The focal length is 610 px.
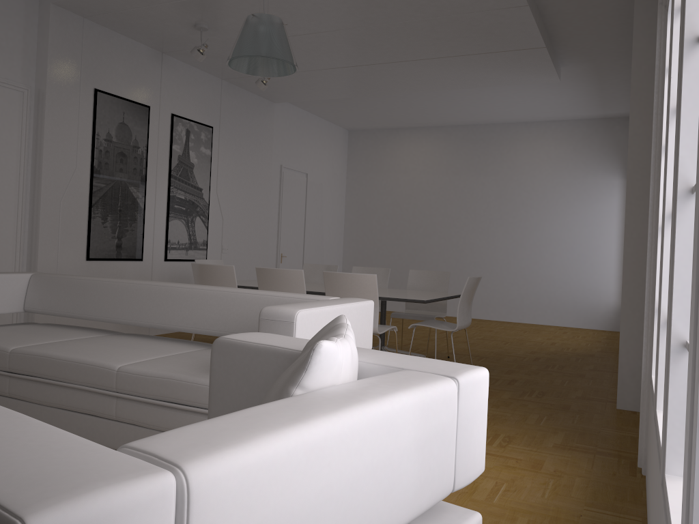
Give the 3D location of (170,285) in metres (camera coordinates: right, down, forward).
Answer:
(-1.04, 0.21, 3.53)

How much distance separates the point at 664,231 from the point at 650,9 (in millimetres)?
2977

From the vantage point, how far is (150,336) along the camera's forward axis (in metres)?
3.65

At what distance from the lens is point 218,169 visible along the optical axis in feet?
26.7

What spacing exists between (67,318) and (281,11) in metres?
3.68

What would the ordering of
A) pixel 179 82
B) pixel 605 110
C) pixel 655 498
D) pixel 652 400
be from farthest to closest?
pixel 605 110
pixel 179 82
pixel 652 400
pixel 655 498

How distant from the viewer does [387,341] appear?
22.3ft

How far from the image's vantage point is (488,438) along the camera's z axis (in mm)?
3673

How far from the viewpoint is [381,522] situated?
1038 mm

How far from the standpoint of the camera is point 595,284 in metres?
10.0

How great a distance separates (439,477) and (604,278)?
962 centimetres

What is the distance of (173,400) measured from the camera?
2.65m

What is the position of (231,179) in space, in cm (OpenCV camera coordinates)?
(-163, -97, 839)

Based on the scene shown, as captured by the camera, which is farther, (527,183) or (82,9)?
(527,183)

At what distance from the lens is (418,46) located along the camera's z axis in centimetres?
648

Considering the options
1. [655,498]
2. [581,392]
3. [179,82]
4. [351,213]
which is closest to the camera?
[655,498]

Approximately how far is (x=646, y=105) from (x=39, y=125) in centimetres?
533

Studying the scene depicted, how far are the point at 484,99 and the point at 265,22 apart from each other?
6100mm

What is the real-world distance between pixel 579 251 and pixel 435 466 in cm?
967

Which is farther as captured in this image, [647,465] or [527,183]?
[527,183]

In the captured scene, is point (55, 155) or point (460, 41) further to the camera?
point (460, 41)

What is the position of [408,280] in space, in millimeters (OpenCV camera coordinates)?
(657, 342, 6732)

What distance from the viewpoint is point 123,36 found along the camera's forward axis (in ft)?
21.5
